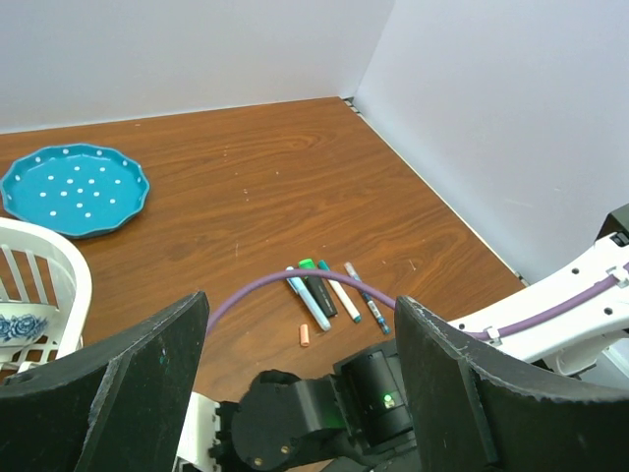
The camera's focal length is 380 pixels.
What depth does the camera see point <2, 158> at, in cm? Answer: 60.0cm
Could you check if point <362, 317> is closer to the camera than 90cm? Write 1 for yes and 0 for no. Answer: 1
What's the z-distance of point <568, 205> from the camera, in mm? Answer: 763mm
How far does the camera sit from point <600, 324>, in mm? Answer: 267mm
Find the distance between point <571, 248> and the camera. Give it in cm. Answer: 78.3cm
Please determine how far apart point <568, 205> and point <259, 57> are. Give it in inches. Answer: 28.0in
